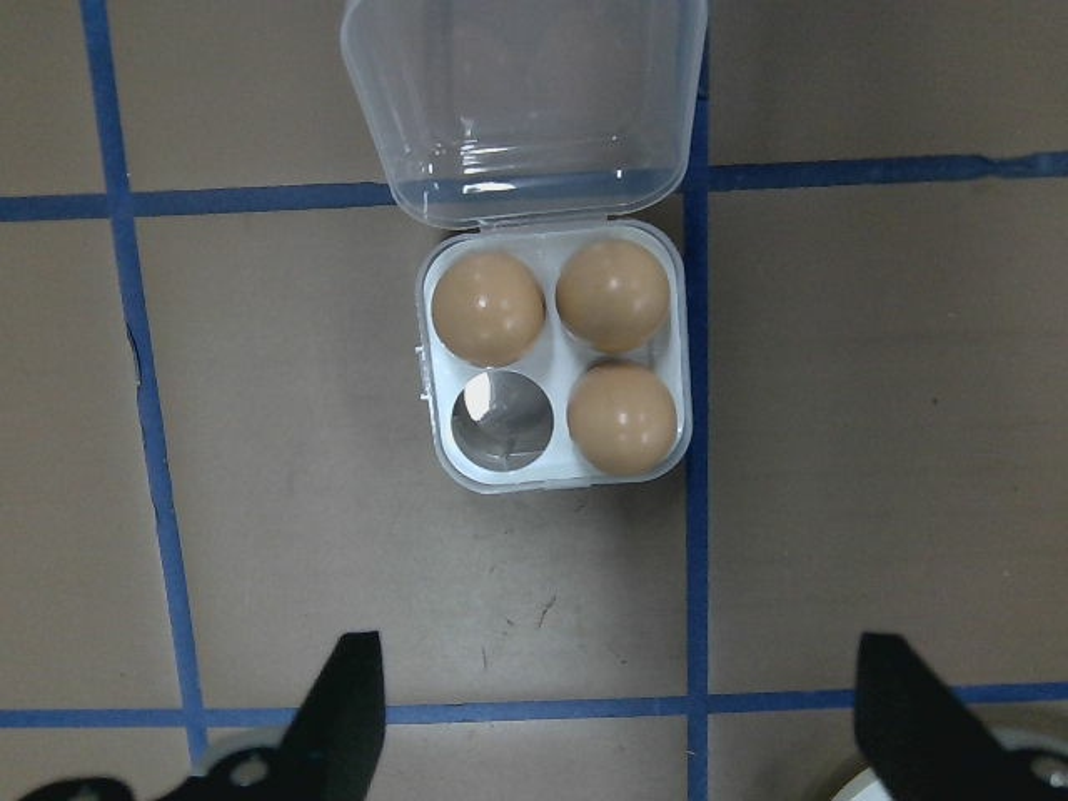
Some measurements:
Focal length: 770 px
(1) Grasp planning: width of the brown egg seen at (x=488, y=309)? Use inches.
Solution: 1.6 in, roughly.
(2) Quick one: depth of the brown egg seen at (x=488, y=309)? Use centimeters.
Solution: Its depth is about 26.9 cm.
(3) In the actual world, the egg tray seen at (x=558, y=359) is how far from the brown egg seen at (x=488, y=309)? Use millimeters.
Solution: I'd say 43 mm.
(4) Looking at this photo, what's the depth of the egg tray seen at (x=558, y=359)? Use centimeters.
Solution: 30.0 cm.
